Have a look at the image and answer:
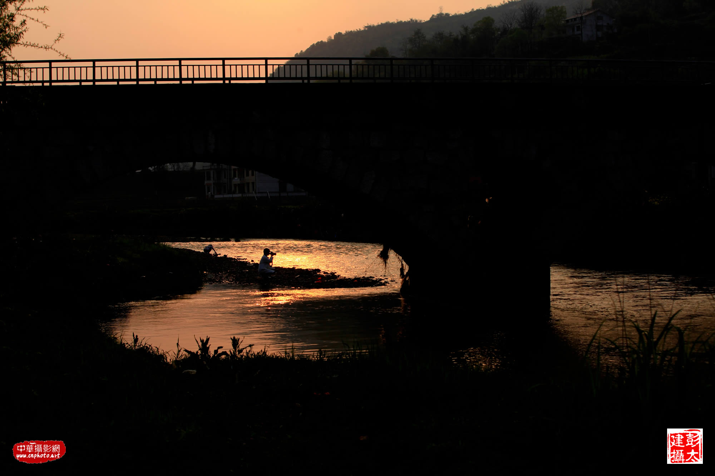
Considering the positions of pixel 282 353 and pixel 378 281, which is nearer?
pixel 282 353

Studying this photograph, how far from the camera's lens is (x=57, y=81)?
47.2 feet

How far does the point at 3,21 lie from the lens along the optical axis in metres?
13.7

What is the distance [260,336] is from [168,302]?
247 inches

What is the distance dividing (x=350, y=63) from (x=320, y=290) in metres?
8.22

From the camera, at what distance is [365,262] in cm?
2936

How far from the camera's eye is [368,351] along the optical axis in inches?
325

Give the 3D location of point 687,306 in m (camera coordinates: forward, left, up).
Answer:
(16.03, -8.28, -1.73)

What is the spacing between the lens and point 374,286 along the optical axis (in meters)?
21.7

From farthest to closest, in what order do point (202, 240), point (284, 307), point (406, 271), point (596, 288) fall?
point (202, 240), point (406, 271), point (596, 288), point (284, 307)

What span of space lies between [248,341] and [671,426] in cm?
852

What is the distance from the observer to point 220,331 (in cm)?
1298

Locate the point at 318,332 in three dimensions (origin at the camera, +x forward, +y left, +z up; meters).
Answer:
(13.16, 0.81, -1.94)

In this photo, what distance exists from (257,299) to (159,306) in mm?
2780

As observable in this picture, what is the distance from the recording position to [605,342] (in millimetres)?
12281

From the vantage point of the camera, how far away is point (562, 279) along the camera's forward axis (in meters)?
23.0

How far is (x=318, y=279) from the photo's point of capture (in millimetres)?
23125

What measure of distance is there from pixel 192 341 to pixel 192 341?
0.08 meters

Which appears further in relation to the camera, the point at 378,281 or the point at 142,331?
the point at 378,281

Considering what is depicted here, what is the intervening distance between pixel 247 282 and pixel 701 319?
14.5 metres

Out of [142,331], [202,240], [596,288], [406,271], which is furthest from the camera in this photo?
[202,240]

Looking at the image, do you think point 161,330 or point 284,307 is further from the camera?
point 284,307

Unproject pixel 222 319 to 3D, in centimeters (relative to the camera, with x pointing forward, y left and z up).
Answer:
(1468, 311, -187)
